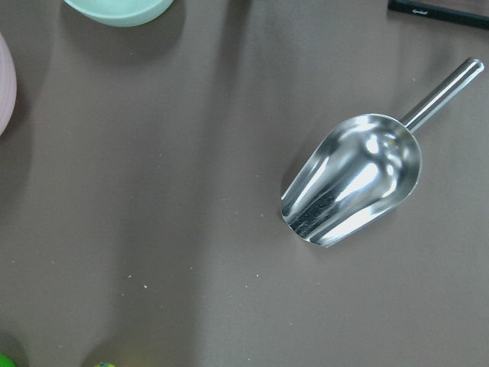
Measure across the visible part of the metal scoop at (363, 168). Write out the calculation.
Actual span ~ 23.8 cm
Endpoints: (298, 235), (474, 58)
Apparent span = sqrt((474 - 298)**2 + (235 - 58)**2) = 250 px
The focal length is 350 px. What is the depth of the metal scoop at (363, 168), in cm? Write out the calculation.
Distance = focal length * actual span / apparent span = 350 * 23.8 / 250 = 33.3 cm
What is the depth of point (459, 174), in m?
0.378
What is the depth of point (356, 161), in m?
0.347
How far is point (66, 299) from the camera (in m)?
0.367
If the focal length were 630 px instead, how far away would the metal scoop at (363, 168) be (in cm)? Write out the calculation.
Distance = focal length * actual span / apparent span = 630 * 23.8 / 250 = 60.0 cm
